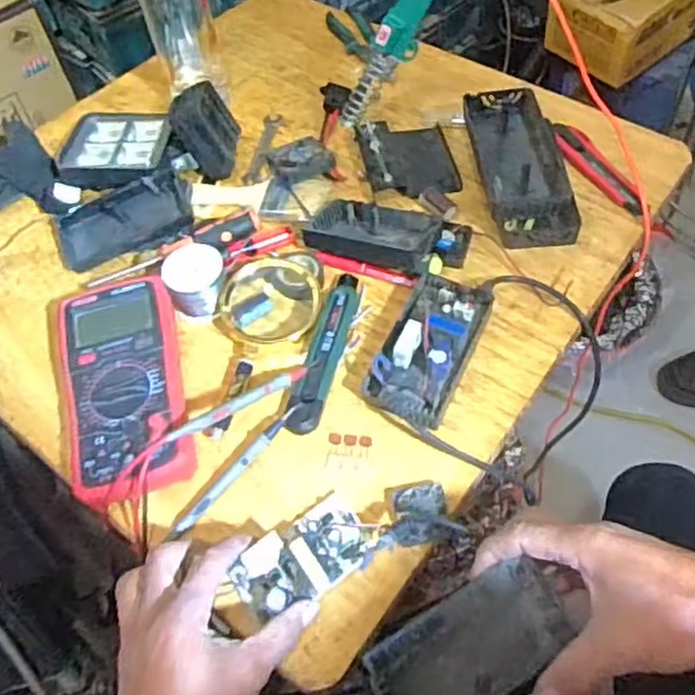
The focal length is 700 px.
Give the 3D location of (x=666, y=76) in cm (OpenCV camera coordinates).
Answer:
(70.1, -59.4, 139.1)

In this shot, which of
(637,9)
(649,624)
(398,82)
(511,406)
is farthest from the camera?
(637,9)

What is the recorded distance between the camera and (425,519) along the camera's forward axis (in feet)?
1.775

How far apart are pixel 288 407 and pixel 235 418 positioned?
4.7 centimetres

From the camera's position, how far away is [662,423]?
1.197 metres

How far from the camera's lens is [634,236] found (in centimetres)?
66.7

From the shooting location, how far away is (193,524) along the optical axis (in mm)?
565

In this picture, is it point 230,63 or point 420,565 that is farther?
point 230,63

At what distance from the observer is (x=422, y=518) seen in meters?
0.541

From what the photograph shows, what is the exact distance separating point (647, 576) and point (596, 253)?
34.8 cm

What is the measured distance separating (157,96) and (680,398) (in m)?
0.955

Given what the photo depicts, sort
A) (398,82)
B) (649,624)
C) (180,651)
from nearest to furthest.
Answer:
(649,624) → (180,651) → (398,82)

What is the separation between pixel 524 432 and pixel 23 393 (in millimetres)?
716

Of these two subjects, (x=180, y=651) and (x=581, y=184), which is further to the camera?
(x=581, y=184)

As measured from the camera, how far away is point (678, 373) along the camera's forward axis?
115.5 centimetres

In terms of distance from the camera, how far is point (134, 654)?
0.467m

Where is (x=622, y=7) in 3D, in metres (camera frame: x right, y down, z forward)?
(0.550, -0.680, 1.259)

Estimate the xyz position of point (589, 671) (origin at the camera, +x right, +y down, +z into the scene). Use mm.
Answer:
(138, 177, 408)

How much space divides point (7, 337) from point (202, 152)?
254 millimetres

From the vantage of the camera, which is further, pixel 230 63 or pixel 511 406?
pixel 230 63

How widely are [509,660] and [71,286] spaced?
20.38 inches

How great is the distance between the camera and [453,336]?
1.901 ft

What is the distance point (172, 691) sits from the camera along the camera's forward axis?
441 millimetres
